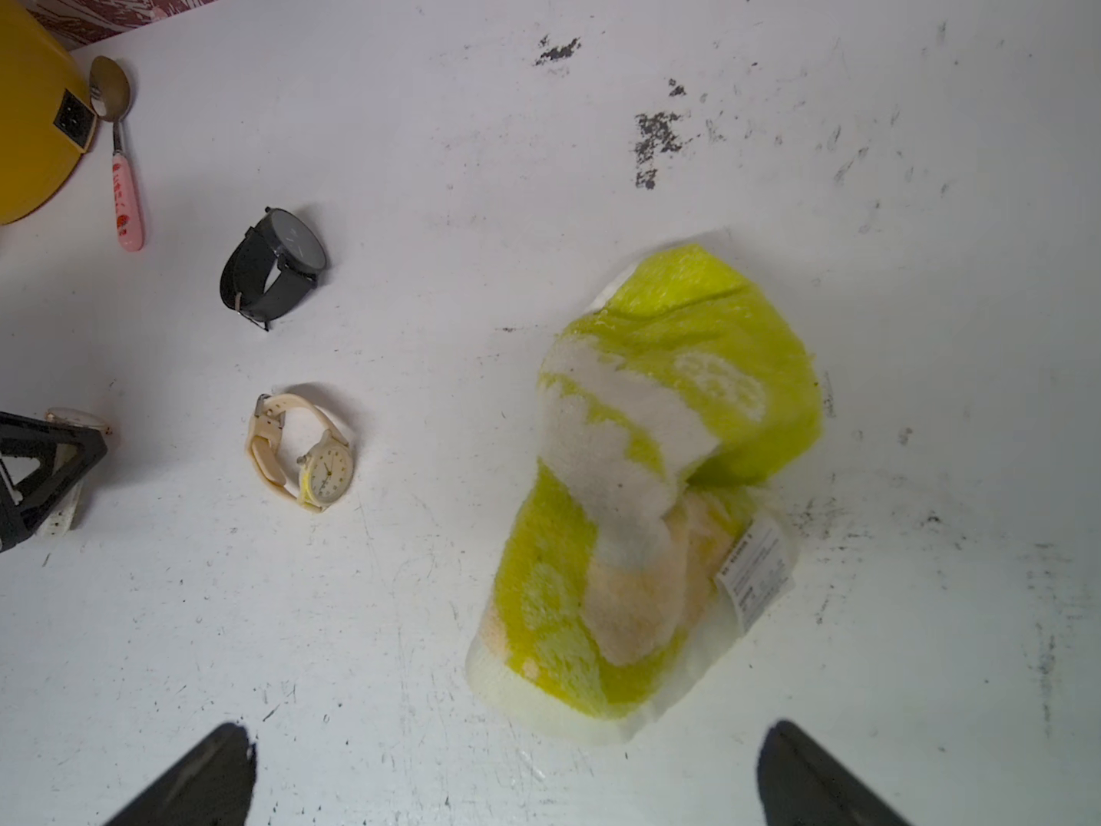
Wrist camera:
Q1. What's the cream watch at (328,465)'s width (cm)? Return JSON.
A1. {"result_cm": 4.9}

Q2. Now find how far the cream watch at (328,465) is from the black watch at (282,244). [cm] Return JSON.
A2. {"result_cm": 12.2}

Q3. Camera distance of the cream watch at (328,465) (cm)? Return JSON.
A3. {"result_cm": 26.9}

